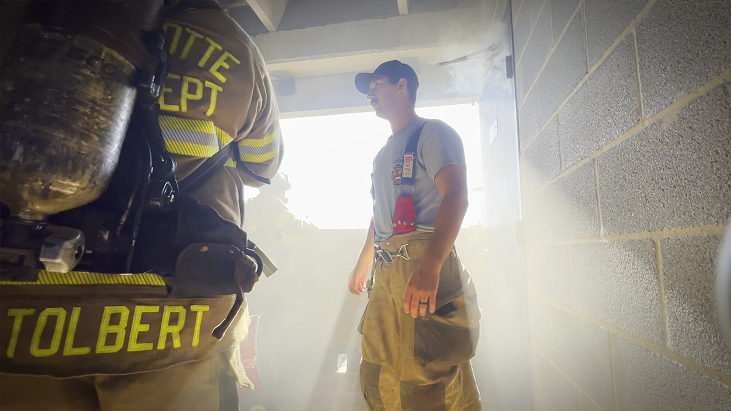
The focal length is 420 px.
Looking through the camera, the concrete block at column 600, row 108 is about 96.9 centimeters away.
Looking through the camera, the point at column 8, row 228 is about 66.8 centimeters away.
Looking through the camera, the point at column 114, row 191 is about 74.8 centimeters away.
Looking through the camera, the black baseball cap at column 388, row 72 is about 154.6 centimeters away.
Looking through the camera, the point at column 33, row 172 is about 64.8 centimeters away.
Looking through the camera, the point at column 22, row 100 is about 65.8 centimeters away.
